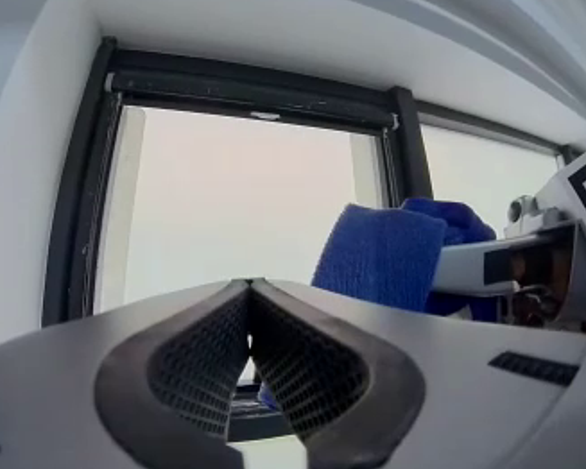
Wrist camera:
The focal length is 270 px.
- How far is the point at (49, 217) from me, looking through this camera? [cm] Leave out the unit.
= 40.5
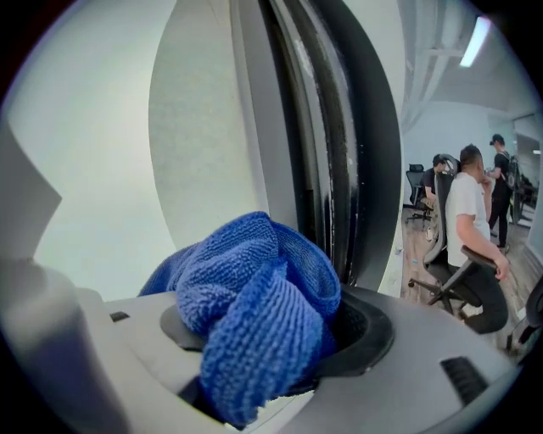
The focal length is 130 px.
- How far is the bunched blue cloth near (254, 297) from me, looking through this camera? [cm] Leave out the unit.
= 5.5
